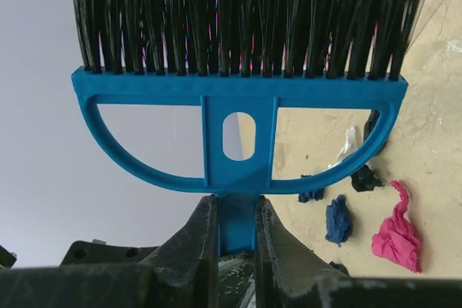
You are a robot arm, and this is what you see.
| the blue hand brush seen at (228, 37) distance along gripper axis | 15 millimetres |
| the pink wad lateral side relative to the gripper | right |
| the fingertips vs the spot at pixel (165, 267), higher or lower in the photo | higher |
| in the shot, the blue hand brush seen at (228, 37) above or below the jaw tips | above |
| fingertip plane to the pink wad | 86 millimetres |
